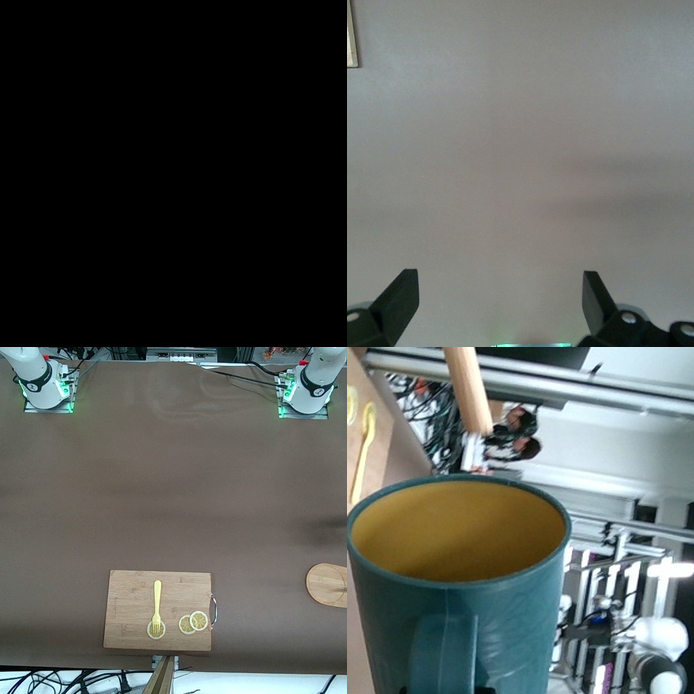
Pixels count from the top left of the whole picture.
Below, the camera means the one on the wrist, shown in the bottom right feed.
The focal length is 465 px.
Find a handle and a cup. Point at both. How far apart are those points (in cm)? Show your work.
Handle: at (443, 690), depth ~ 11.5 cm
Cup: at (453, 592), depth ~ 12.8 cm
Offset across the image ~ 2.3 cm
Depth offset = 12.8 - 11.5 = 1.3 cm
Distance = sqrt(offset across the image**2 + depth offset**2) = sqrt(2.3**2 + 1.3**2) = 2.6 cm
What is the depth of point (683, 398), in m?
0.731
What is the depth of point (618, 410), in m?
0.755
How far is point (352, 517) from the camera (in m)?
0.156
